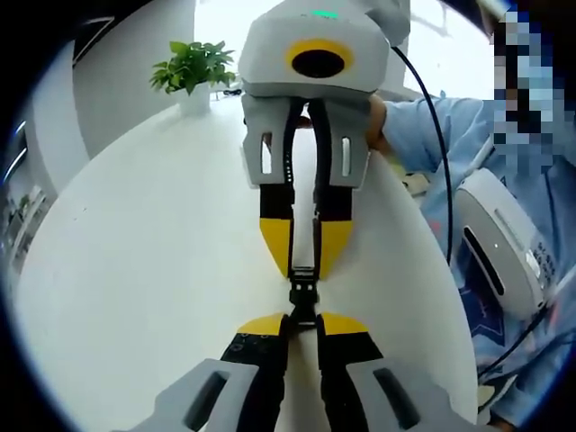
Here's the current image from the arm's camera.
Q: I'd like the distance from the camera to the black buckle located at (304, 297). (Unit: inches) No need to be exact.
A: 5
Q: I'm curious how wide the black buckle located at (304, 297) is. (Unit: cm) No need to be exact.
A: 2
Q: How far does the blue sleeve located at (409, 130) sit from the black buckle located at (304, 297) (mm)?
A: 302
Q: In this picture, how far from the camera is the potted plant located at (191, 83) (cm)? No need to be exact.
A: 46
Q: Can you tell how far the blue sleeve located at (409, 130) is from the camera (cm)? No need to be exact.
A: 25
